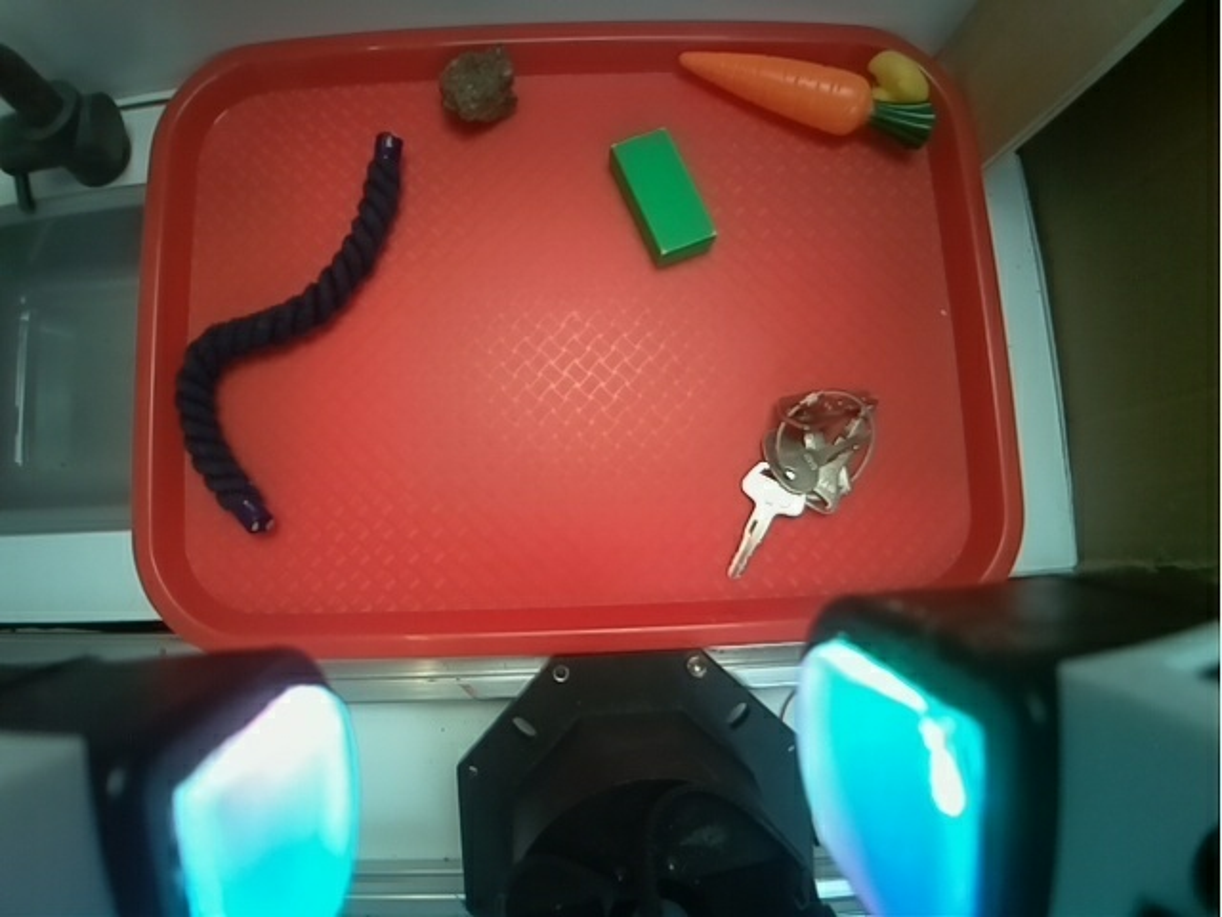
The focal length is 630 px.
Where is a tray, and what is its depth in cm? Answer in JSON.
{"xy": [499, 463], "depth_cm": 28.1}
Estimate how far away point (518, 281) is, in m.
0.288
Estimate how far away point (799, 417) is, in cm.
28.1
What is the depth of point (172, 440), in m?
0.276
